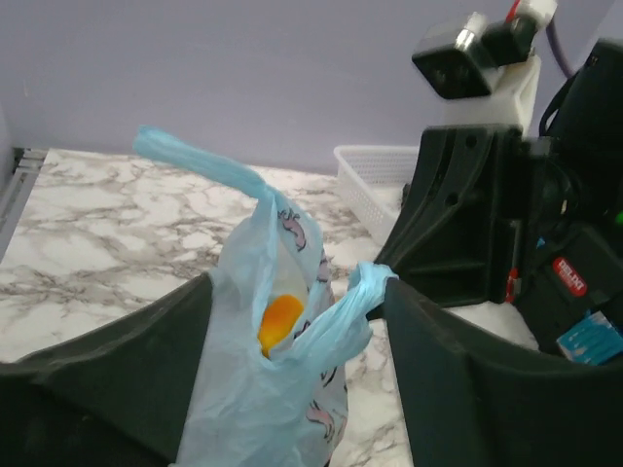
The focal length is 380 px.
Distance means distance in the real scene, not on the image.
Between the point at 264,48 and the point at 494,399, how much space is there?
0.78 metres

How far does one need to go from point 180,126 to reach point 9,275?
41.9 centimetres

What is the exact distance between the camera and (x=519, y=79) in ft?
0.69

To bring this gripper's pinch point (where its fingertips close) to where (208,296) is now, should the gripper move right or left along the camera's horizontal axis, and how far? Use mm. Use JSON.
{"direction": "left", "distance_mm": 34}

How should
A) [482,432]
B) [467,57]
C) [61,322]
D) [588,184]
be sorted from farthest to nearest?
[61,322] > [588,184] > [467,57] > [482,432]

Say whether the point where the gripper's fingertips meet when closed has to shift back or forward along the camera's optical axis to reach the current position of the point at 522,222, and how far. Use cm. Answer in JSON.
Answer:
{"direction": "forward", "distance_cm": 6.4}

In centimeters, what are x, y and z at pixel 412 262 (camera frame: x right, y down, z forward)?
(5.4, 1.3, 21.2)

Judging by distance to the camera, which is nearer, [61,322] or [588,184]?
[588,184]

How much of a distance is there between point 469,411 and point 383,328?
0.57 metres

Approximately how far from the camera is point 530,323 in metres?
0.72

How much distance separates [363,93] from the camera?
2.775 feet

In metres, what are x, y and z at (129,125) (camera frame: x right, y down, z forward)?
(-0.368, -0.226, 0.756)

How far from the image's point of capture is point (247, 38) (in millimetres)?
707

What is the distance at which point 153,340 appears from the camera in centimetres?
9.5

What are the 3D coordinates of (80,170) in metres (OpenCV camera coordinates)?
(-0.437, -0.126, 0.706)

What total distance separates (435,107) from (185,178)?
0.61 meters

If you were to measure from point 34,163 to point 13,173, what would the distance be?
0.129ft

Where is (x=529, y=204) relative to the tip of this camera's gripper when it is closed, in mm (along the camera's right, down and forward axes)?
(125, -37, 59)

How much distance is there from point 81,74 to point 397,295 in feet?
2.51

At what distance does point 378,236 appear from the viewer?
77.4 centimetres

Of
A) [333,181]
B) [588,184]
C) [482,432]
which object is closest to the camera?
[482,432]

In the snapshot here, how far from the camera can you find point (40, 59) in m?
0.64

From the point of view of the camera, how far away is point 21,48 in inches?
24.61

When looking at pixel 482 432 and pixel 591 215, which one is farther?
pixel 591 215

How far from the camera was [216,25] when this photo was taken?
2.225ft

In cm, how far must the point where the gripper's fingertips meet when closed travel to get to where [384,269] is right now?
6.8

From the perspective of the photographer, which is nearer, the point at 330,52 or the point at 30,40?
the point at 30,40
